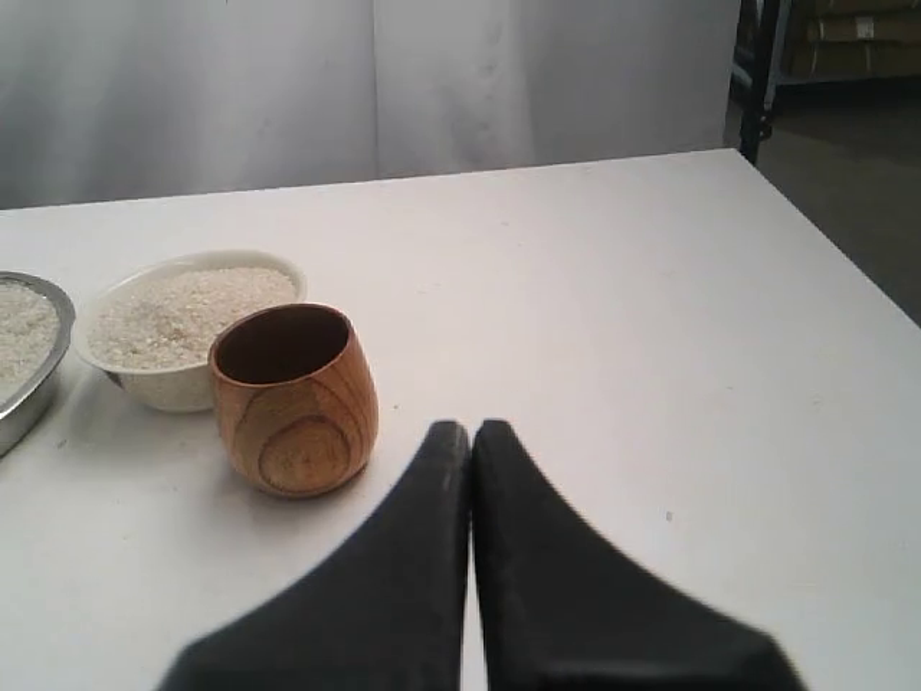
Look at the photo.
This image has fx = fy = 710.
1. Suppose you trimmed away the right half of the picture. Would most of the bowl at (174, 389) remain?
Yes.
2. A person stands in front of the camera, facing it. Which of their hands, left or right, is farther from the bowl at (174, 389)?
Left.
